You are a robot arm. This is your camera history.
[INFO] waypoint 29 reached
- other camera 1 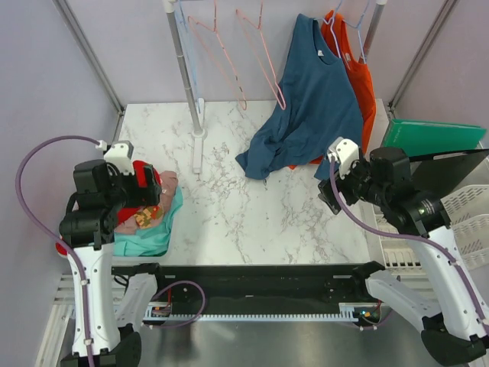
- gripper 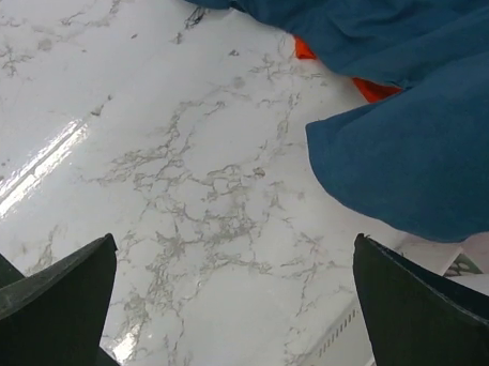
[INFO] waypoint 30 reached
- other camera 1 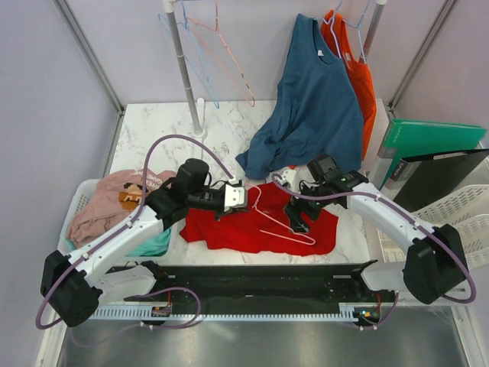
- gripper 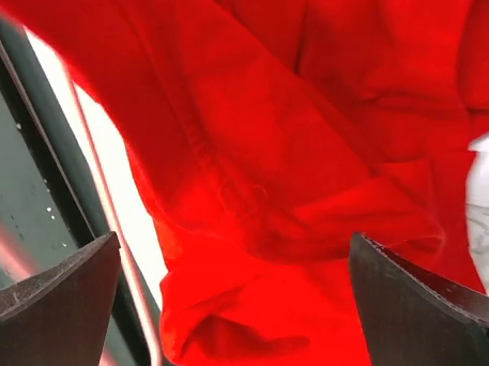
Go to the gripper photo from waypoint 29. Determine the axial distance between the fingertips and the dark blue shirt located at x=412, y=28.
25.9 cm

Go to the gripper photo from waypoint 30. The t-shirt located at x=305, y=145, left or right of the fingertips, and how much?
2.8 cm right

